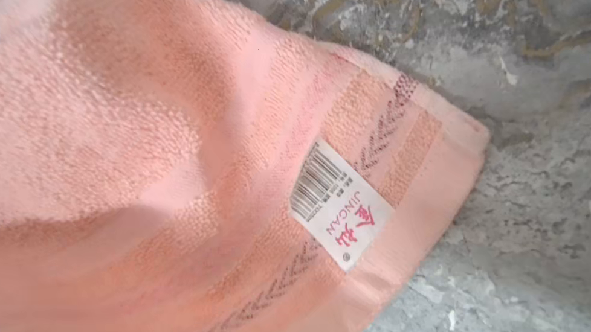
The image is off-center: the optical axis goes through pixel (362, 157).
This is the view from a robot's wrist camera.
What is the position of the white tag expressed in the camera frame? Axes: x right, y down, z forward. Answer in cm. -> (0.0, 1.8, 15.4)
